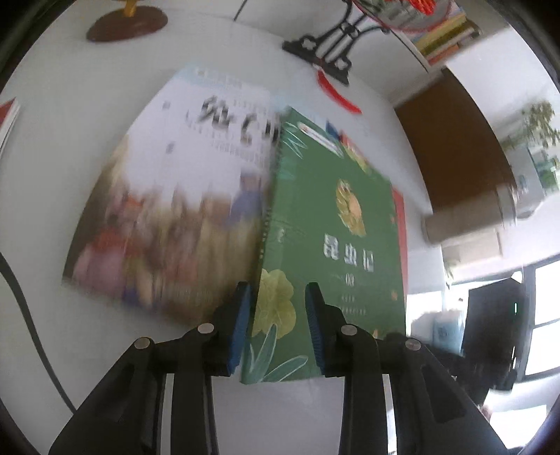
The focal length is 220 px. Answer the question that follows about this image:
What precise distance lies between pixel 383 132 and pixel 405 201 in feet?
0.53

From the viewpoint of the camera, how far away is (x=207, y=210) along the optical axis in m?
0.13

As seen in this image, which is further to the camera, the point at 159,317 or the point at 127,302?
the point at 159,317

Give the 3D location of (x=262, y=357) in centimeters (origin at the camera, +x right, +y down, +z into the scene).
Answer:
(-0.9, 7.2, 11.0)

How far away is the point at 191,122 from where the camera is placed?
0.14m

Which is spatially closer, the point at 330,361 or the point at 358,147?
the point at 330,361

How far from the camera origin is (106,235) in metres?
0.10

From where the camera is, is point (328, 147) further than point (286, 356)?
Yes

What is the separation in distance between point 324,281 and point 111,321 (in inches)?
5.97

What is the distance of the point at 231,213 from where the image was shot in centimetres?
14.0

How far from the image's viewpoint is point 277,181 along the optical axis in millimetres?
154

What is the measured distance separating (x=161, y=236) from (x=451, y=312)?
475 millimetres

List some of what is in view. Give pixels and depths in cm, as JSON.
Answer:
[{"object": "rabbit picture book", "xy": [168, 209], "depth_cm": 11.8}]

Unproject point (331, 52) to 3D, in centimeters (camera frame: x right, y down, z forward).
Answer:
(10.2, -34.6, 29.5)

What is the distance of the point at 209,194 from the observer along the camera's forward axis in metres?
0.14

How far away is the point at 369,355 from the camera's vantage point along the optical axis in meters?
0.06

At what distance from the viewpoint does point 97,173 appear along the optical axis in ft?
0.38

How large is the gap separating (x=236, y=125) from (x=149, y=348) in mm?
165
